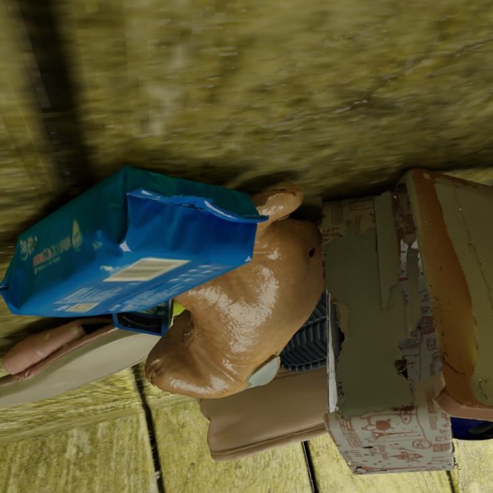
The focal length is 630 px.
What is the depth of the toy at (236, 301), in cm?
47.6
